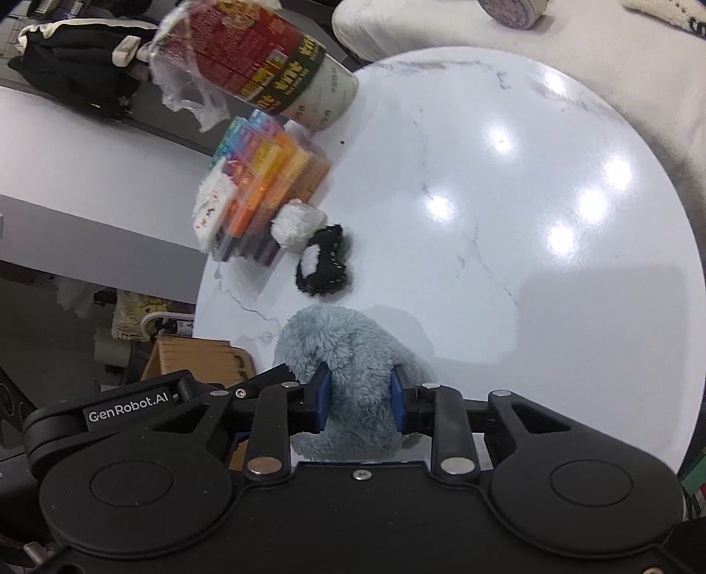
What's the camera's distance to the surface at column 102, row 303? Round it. Somewhere near 1.71 meters.
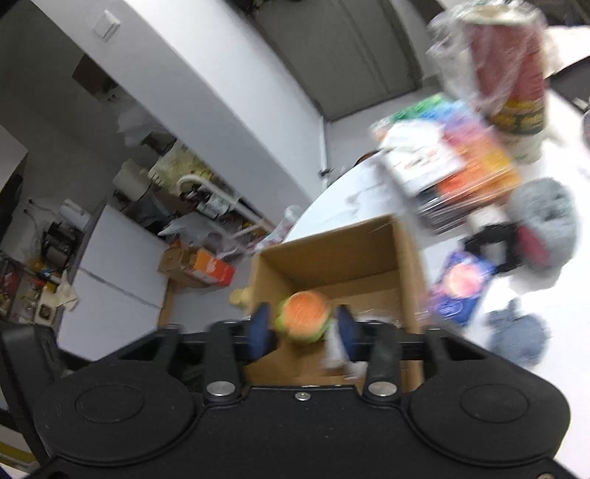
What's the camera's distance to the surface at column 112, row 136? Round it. Somewhere near 1.65 meters.
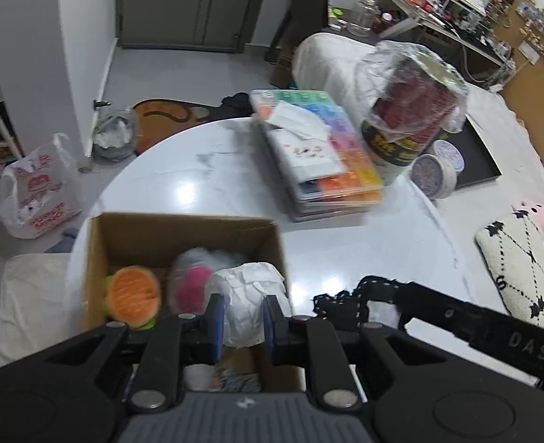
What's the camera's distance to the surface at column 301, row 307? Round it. Somewhere near 0.35 meters.
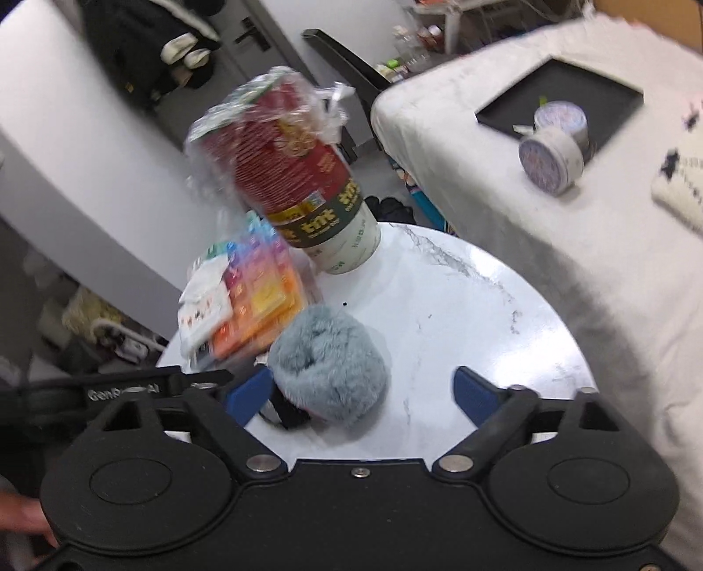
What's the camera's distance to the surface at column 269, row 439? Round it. Somewhere near 0.28 meters.
